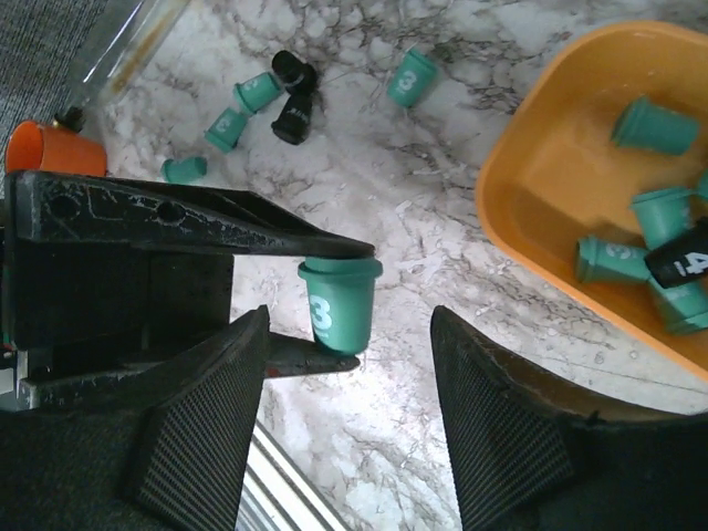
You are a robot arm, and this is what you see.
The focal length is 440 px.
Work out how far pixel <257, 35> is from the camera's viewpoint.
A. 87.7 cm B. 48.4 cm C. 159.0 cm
B
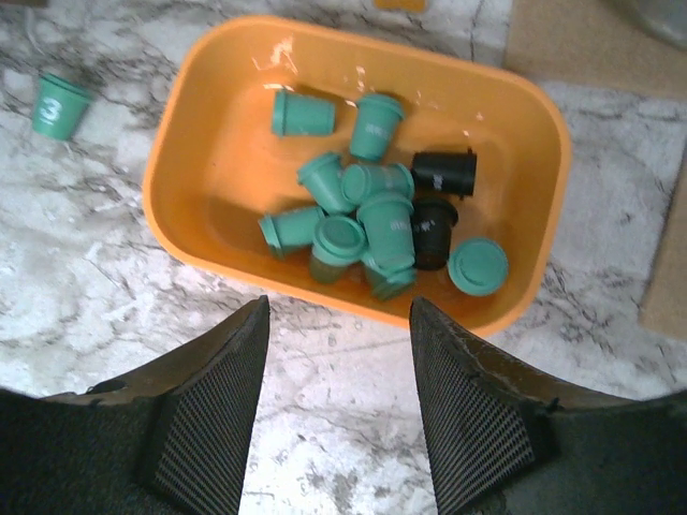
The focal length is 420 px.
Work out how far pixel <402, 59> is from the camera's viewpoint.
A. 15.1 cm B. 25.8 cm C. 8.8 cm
B
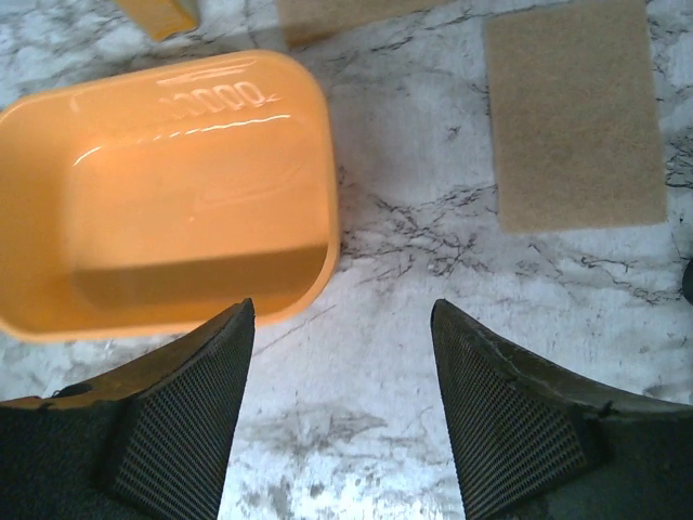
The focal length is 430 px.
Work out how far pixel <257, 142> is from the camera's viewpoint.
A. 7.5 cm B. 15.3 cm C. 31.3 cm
C
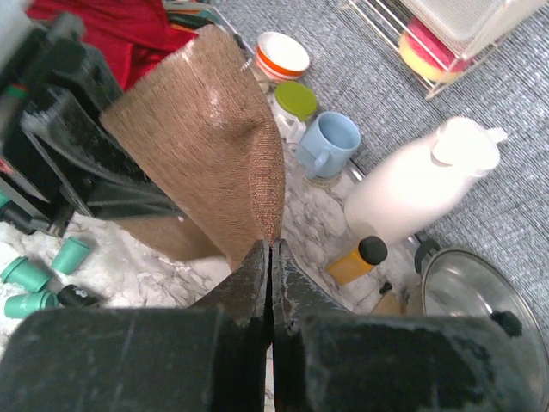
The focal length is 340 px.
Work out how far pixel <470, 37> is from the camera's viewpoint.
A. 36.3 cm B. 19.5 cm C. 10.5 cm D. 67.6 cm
A
